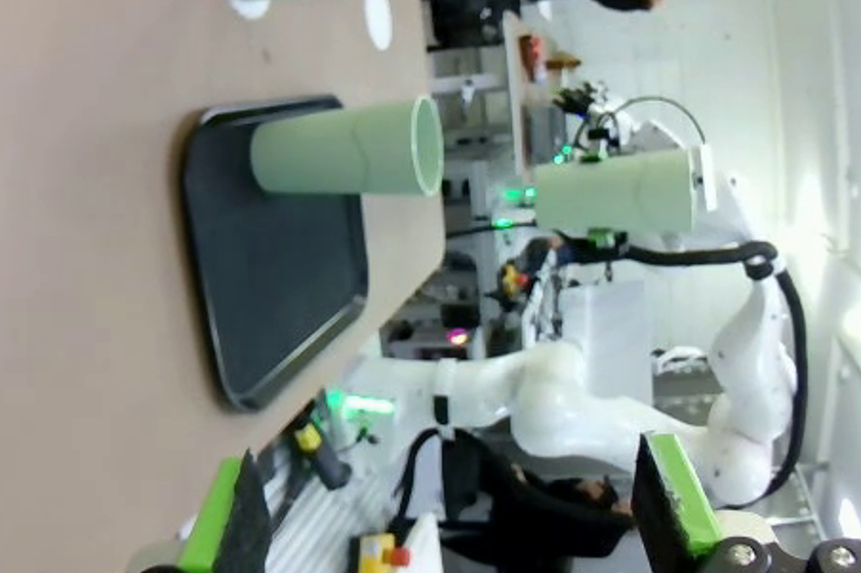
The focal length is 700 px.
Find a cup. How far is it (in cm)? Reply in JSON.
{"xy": [381, 147], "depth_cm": 56.9}
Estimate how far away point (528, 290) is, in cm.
268.8
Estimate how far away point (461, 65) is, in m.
3.695
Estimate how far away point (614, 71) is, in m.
5.133
